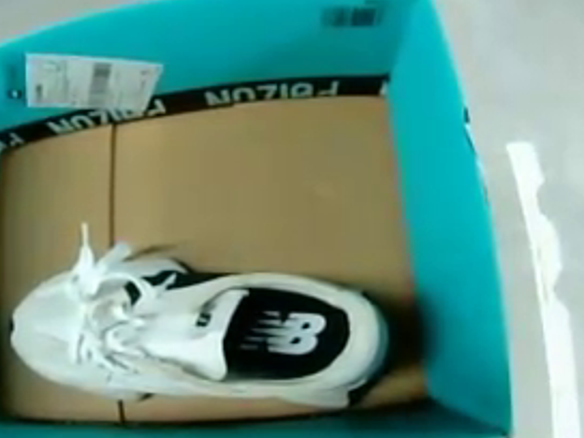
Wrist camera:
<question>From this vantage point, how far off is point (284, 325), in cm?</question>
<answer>30.8cm</answer>
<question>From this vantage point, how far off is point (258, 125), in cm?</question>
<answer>40.3cm</answer>
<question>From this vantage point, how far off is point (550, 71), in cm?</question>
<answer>134.0cm</answer>
